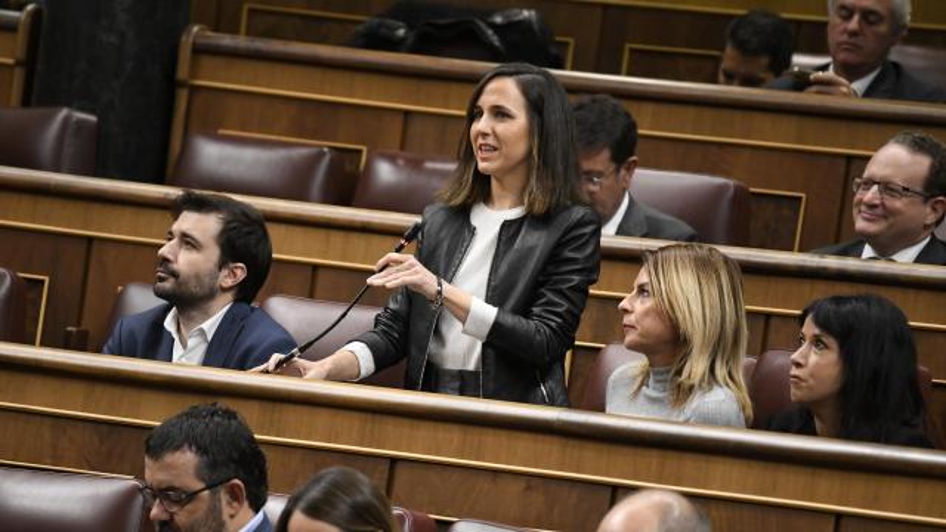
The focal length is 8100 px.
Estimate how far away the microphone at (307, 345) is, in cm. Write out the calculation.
Opposite edges: (423, 224), (279, 369)
True size across the line of sight ≈ 38.9 cm
Size in pixels = √((423 − 279)² + (369 − 224)²) = 204 px
Depth = focal length × true size ÷ size in pixels = 8100 × 38.9 ÷ 204 = 1544.6 cm
